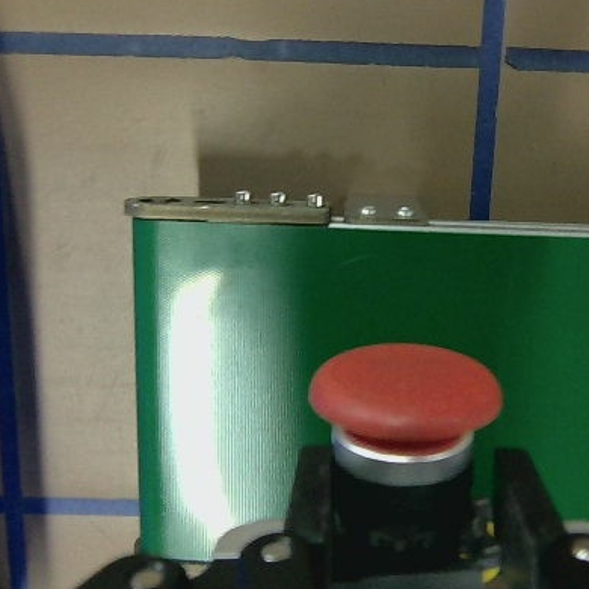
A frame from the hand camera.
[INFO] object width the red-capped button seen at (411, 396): 1.5 inches
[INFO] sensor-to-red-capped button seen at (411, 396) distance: 5.4 inches
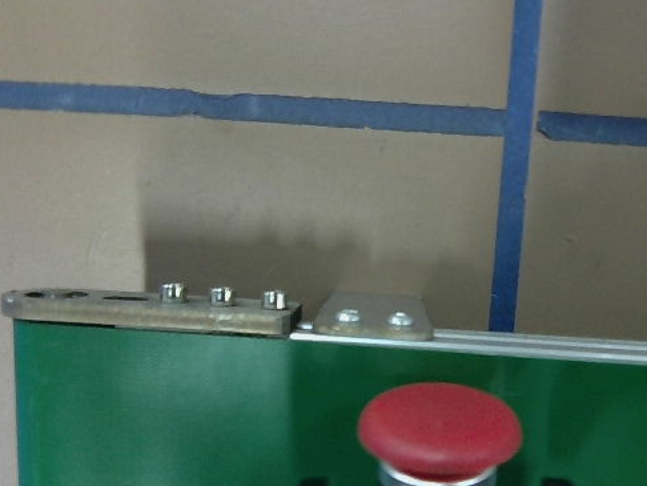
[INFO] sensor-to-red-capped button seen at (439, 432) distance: 5.9 inches
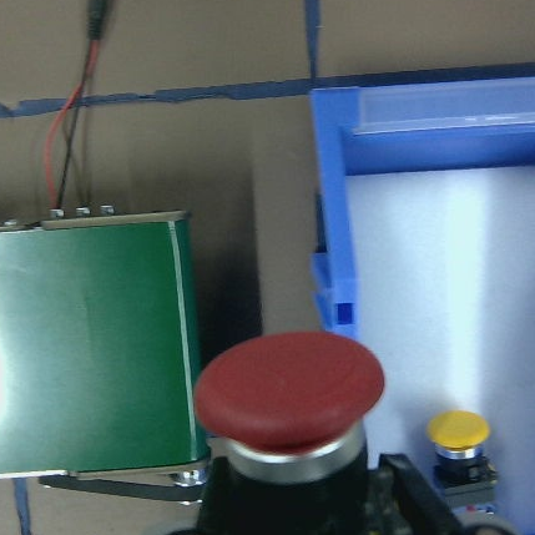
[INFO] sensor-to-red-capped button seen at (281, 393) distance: 5.2 inches
